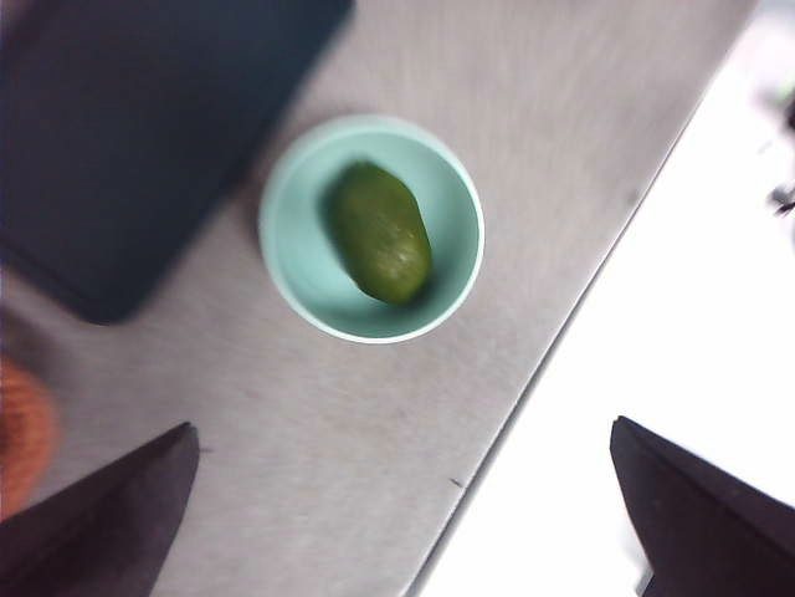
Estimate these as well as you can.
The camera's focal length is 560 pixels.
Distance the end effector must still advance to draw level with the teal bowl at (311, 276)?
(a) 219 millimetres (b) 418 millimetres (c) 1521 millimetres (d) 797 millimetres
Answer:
(a) 219 millimetres
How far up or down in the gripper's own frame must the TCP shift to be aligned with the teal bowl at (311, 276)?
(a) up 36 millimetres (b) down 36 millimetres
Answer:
(b) down 36 millimetres
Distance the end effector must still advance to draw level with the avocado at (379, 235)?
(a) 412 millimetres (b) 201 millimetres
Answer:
(b) 201 millimetres
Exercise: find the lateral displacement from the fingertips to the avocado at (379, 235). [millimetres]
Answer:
left 16 millimetres
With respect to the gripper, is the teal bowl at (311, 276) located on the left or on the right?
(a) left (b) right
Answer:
(a) left
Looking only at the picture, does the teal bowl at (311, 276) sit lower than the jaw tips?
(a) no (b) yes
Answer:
(a) no
